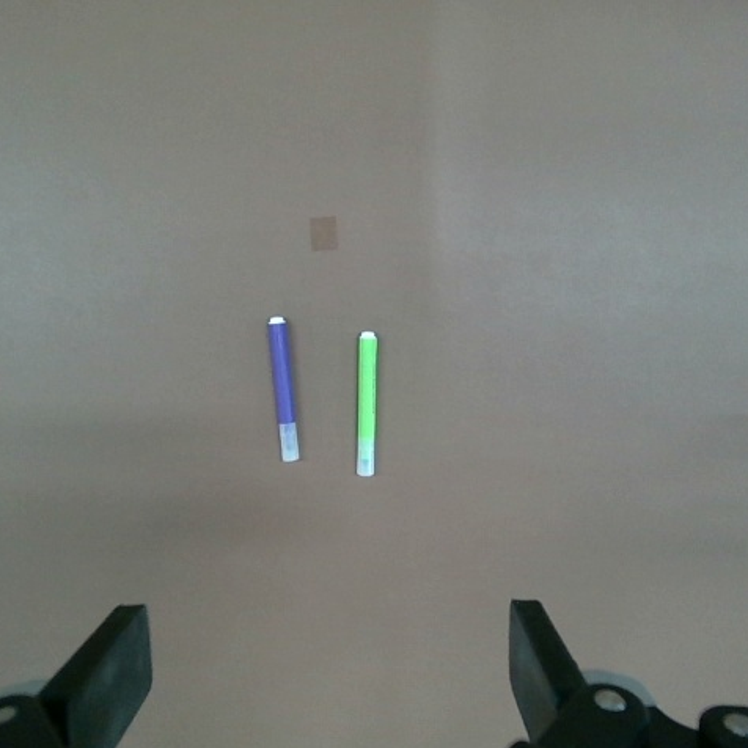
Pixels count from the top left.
Is the gripper to the left or right of the purple pen at pixel (277,326) in the image?
right
up or down in the image to move the gripper away from the light green pen at pixel (368,338)?
down
So the gripper's too close to the purple pen at pixel (277,326) — which way should it move in the image, up or down?
down
